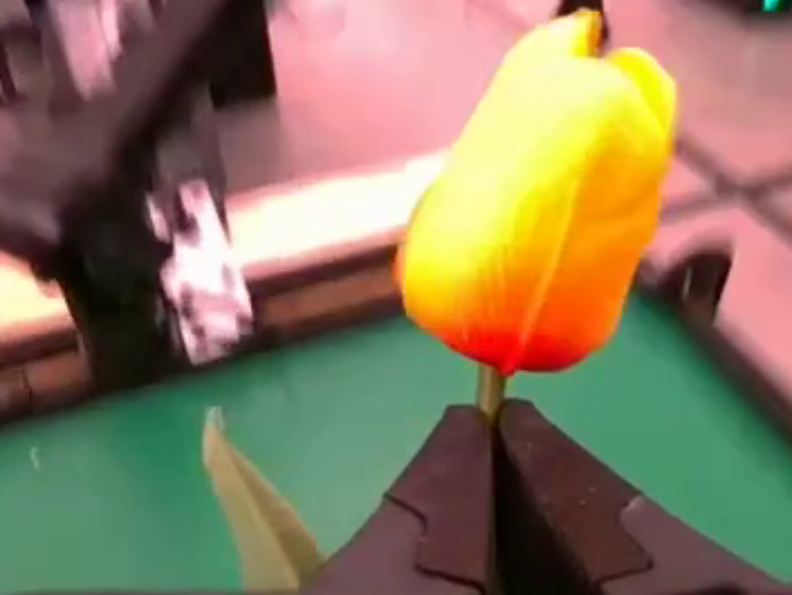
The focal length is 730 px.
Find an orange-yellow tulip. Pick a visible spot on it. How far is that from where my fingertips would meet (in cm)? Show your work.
Where the fingertips would meet: at (475, 446), depth ~ 10.9 cm
Orange-yellow tulip: at (537, 212), depth ~ 9.1 cm
Forward = object depth - fingertip depth = 9.1 - 10.9 = -1.8 cm
Right of the fingertips ~ 0.6 cm
Down from the fingertips ~ -3.2 cm
Total distance = sqrt(forward**2 + right**2 + down**2) = sqrt((-1.8)**2 + 0.6**2 + (-3.2)**2) = 3.7 cm
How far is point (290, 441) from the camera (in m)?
0.470
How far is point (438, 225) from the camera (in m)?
0.099
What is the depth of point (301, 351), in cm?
52.8
